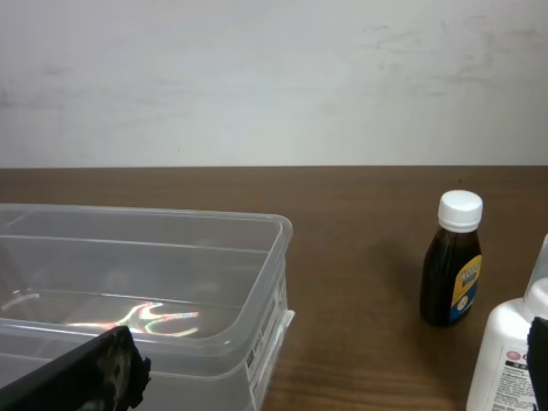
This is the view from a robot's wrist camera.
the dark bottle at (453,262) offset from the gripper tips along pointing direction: 7 inches
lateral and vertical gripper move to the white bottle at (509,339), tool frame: right 4 inches / down 3 inches
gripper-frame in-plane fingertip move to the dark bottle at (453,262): right 4 inches / down 3 inches
